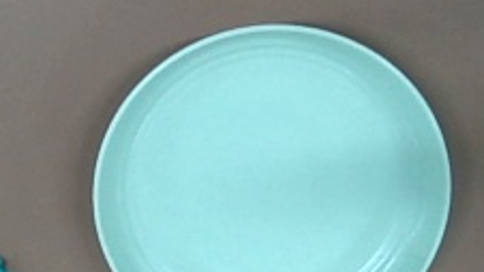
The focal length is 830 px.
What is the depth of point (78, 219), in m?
0.493
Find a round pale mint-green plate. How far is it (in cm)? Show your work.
Position in the image: (273, 174)
Edges: (95, 192), (448, 192)
Apparent size = 448 - 95 = 353 px
True size: about 19.7 cm
Depth = focal length * true size / apparent size = 830 * 19.7 / 353 = 46.3 cm
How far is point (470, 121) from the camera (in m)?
0.473
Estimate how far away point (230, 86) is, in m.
0.461
